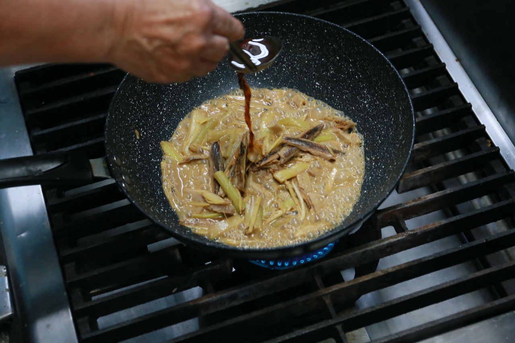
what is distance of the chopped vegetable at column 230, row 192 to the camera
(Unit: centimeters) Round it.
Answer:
approximately 59 centimeters
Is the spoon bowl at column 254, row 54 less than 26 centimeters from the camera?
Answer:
no
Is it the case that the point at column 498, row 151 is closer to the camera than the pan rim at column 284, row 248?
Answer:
no
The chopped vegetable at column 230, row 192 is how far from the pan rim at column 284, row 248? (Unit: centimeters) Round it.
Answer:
approximately 11 centimeters
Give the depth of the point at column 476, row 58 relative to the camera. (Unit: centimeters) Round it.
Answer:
approximately 67 centimeters
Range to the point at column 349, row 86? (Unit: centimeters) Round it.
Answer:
approximately 67 centimeters
